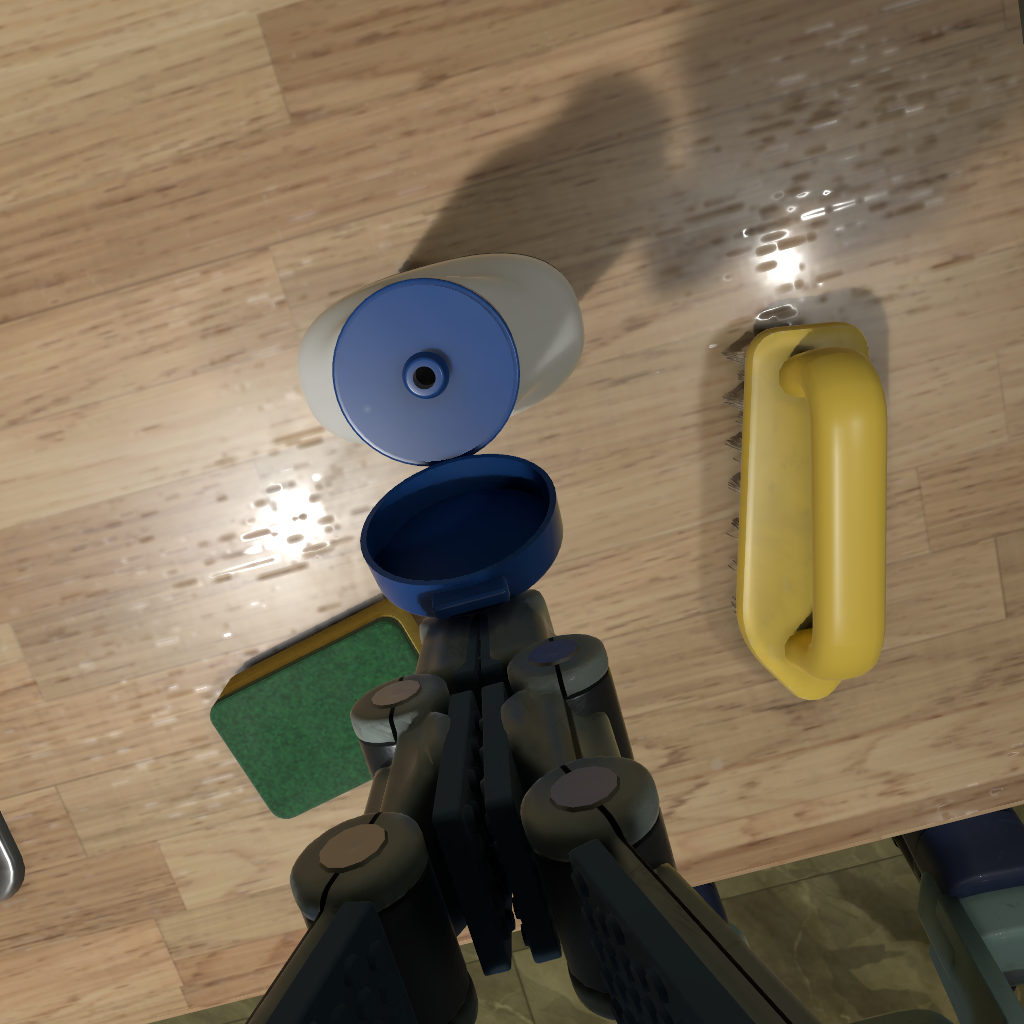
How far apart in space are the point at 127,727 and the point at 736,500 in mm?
305

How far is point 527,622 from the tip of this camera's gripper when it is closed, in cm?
1.5

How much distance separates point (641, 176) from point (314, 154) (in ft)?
0.44

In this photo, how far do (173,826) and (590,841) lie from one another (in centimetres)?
41.2

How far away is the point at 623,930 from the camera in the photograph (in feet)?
0.28

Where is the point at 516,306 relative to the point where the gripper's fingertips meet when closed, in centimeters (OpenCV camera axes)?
(0.4, -8.3, 5.5)

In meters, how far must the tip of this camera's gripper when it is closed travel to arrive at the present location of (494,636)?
0.01

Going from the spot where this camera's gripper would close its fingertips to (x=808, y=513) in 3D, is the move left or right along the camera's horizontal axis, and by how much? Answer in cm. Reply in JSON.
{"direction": "right", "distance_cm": 12.6}

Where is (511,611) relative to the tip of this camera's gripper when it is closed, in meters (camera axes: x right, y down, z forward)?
(0.003, -0.015, 0.001)

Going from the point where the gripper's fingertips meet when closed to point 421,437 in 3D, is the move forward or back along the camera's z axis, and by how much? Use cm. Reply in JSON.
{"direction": "forward", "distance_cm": 3.1}

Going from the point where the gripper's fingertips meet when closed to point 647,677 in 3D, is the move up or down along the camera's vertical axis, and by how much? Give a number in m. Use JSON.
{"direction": "down", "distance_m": 0.046}

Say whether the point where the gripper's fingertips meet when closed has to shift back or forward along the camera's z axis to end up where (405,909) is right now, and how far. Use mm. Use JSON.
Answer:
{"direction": "back", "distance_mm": 65}

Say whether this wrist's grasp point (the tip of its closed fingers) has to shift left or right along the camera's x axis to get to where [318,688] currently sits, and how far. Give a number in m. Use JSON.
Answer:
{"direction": "left", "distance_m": 0.081}

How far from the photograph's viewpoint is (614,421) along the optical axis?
40.5 centimetres

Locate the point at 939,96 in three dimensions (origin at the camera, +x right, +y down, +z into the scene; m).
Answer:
(0.174, -0.169, 0.375)

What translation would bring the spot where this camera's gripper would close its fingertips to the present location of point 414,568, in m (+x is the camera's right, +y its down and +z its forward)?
(-0.017, -0.022, 0.018)

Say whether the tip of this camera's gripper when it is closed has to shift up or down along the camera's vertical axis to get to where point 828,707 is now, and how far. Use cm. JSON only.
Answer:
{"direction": "down", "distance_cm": 6.1}

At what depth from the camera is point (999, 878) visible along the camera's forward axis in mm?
704

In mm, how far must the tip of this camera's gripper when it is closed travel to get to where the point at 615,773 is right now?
62

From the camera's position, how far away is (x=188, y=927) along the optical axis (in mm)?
466
